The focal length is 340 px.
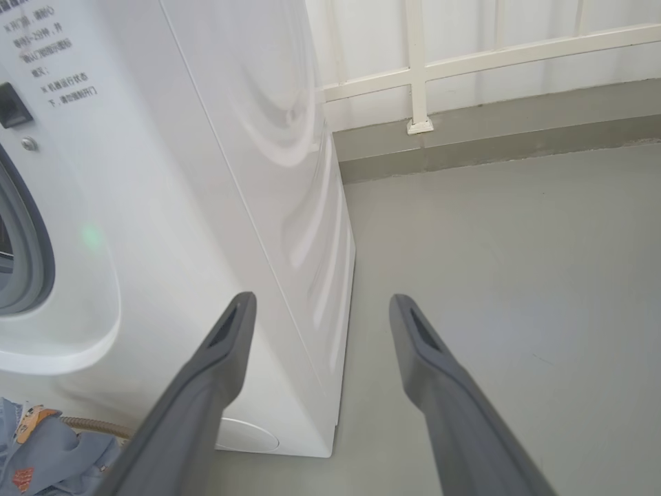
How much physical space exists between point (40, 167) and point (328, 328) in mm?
344

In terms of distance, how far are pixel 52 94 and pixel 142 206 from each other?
0.067m

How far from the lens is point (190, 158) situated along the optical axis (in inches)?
7.11

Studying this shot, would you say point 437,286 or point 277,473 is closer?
point 277,473

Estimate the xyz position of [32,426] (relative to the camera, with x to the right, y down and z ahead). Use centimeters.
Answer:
(-26.4, 15.9, 27.5)

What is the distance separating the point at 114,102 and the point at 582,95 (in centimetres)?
111.6

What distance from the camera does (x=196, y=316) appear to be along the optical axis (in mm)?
246

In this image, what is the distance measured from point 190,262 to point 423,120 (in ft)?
2.782

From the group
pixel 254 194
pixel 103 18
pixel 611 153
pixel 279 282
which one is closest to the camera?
pixel 103 18

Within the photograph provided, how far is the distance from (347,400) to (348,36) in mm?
804

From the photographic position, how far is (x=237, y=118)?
0.770ft

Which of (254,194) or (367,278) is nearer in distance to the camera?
(254,194)

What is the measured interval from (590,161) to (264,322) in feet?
2.843

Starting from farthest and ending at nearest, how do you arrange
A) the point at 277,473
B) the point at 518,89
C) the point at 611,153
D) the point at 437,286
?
the point at 518,89 > the point at 611,153 > the point at 437,286 > the point at 277,473

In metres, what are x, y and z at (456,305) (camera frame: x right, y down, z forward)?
(0.207, 0.095, 0.563)

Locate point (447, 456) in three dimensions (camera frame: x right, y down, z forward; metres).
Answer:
(0.022, 0.040, 0.065)

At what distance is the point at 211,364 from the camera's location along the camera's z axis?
7.2 cm

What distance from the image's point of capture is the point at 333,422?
0.427 meters

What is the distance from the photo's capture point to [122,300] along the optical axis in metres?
0.244

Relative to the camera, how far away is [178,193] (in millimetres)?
178

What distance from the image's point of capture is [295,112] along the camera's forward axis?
0.370 meters

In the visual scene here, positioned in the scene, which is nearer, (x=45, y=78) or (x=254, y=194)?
(x=45, y=78)

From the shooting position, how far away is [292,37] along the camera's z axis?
379 mm
